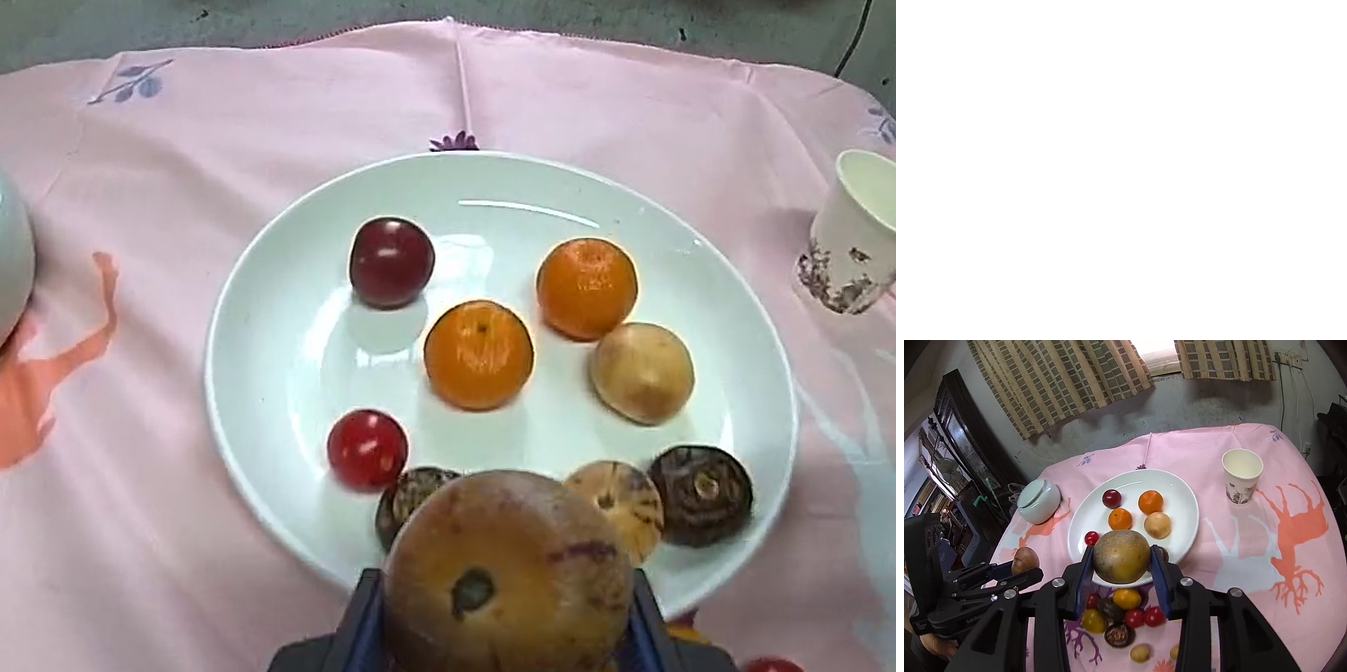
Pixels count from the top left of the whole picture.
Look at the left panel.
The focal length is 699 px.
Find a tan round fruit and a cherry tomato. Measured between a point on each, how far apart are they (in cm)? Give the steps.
Tan round fruit: pixel (643, 370), depth ≈ 28.9 cm
Cherry tomato: pixel (368, 448), depth ≈ 24.9 cm
Gap across the image ≈ 11.3 cm
Depth gap = 28.9 - 24.9 = 4.0 cm
Total distance = √(gap across the image² + depth gap²) = √(11.3² + 4.0²) = 12.0 cm
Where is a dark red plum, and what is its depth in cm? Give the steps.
Location: (393, 263)
Edge pixels: (381, 310), (401, 217)
Apparent size = √((401 - 381)² + (310 - 217)²) = 95 px
Actual size ≈ 4.3 cm
Distance = focal length · actual size / apparent size = 699 · 4.3 / 95 = 31.6 cm
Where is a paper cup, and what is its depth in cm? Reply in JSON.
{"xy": [874, 245], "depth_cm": 31.8}
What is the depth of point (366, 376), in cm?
29.9
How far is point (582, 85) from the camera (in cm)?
45.0
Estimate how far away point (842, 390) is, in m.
0.343
